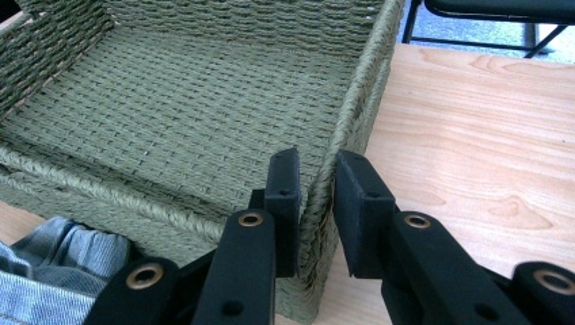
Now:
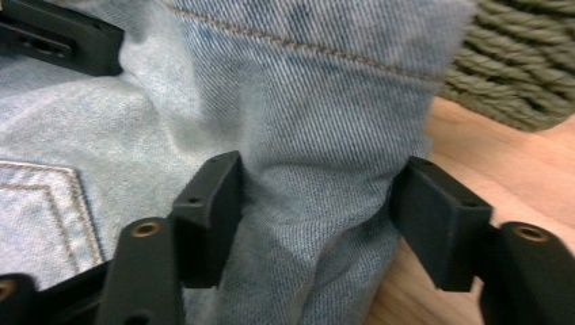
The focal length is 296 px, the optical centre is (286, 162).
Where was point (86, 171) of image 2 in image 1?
out of view
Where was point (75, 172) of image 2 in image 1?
out of view
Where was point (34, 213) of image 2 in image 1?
out of view
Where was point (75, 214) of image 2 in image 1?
out of view
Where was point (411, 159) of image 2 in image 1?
on the gripper
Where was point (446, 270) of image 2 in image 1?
on the gripper
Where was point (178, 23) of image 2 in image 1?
out of view
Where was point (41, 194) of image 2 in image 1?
out of view
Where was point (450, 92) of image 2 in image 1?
out of view
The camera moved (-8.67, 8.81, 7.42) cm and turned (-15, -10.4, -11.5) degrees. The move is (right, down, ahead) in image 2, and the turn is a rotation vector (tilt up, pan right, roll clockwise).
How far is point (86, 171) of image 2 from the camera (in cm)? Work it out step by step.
Same point in image 1: out of view, so can't triangulate
Estimated depth ~ 12.1 cm
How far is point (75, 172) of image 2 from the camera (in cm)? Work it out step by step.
Same point in image 1: out of view, so can't triangulate
Estimated depth ~ 12.1 cm
